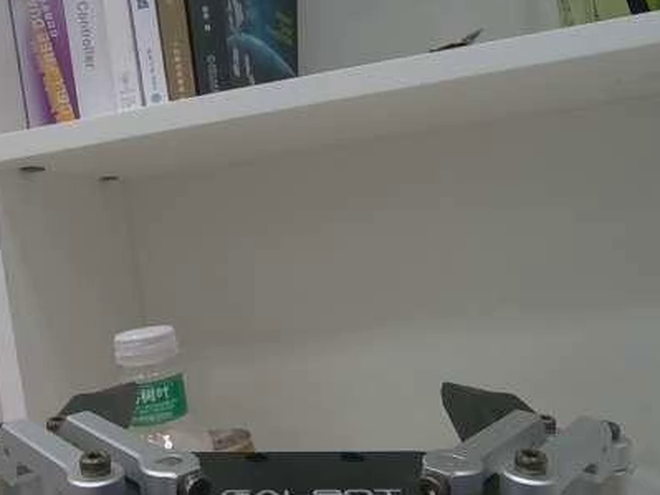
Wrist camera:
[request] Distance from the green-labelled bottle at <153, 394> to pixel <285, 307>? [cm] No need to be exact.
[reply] 25 cm
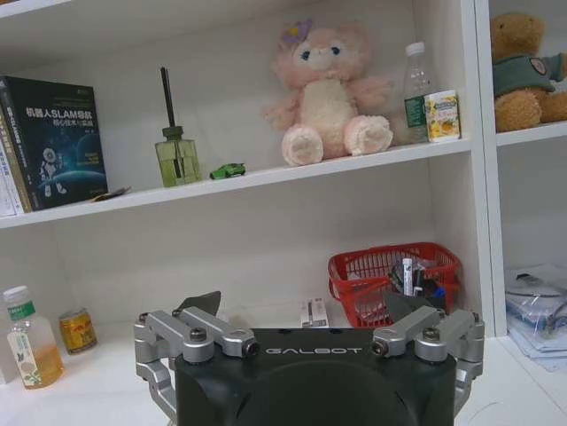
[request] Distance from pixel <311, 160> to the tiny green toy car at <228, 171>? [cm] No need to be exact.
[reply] 15 cm
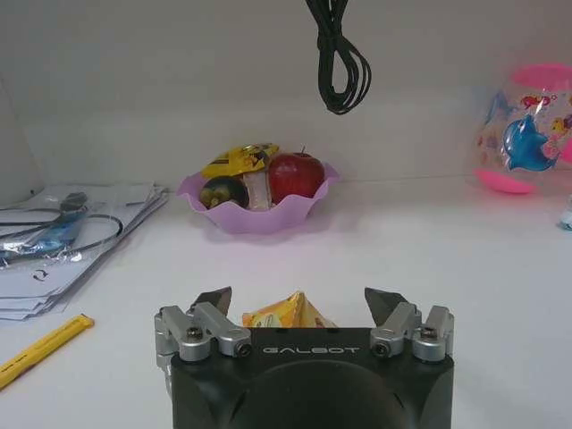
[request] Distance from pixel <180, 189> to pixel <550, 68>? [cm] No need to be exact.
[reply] 51 cm
